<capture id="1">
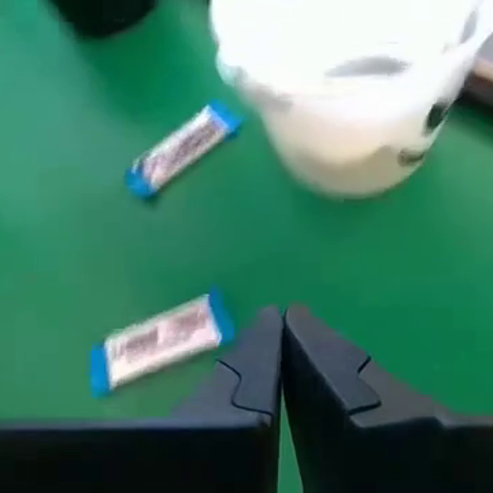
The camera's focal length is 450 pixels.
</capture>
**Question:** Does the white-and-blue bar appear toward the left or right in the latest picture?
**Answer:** left

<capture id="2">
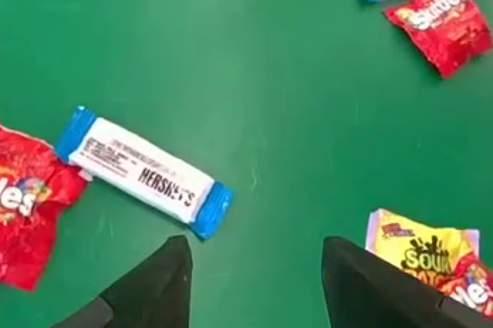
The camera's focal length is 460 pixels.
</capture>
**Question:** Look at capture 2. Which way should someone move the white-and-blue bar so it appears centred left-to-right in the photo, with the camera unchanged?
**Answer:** right

